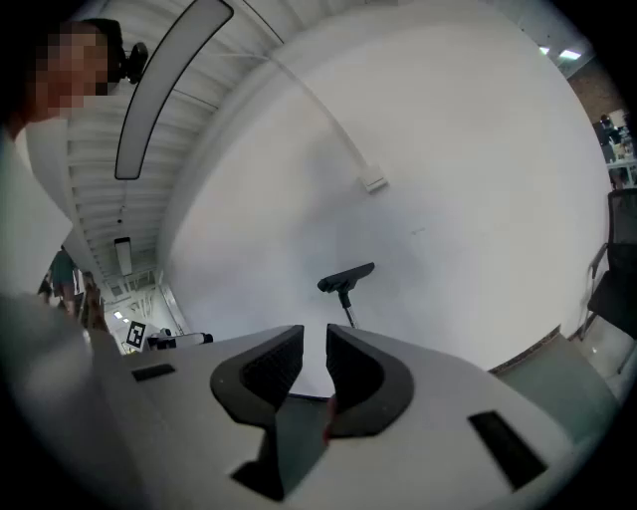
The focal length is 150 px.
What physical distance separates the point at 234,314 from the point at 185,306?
4.727ft

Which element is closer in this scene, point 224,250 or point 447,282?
point 447,282

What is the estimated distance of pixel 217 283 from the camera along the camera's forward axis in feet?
3.86

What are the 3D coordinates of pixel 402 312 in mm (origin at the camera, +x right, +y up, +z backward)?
(402, -279, -628)

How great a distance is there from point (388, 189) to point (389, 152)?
0.16 meters

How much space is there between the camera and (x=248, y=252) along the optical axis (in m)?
0.93

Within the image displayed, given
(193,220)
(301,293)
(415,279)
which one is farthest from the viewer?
(193,220)

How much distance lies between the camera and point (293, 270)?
2.671 ft

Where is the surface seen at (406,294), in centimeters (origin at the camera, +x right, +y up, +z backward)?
(40.1, -18.5, -60.6)

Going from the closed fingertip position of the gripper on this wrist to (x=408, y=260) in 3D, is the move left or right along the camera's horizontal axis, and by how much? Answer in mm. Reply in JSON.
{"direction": "right", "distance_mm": 392}

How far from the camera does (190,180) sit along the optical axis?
111.8 cm

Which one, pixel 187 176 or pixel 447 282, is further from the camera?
pixel 187 176

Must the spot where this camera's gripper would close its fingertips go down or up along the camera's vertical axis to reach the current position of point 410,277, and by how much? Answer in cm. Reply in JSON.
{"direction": "down", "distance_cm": 5.1}

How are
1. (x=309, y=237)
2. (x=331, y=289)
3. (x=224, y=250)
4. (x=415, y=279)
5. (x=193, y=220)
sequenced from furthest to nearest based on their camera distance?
(x=193, y=220) > (x=224, y=250) > (x=309, y=237) > (x=415, y=279) > (x=331, y=289)

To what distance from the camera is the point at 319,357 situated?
887 millimetres

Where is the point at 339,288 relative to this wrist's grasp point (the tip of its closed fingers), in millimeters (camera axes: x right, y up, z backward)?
(89, -77, -436)

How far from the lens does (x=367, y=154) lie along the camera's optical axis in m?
0.55

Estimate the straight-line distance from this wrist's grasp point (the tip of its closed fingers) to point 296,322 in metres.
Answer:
0.88

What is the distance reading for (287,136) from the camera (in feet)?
2.17

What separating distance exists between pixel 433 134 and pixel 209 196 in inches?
57.36

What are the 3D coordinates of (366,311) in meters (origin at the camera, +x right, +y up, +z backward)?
(0.244, -0.287, -0.696)

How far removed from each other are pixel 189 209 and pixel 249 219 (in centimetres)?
93.8

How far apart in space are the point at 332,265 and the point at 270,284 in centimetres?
44.0

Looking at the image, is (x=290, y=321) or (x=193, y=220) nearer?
(x=290, y=321)

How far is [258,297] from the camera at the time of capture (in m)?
0.98

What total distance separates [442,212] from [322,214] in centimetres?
51.2

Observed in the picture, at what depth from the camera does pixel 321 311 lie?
0.80 meters
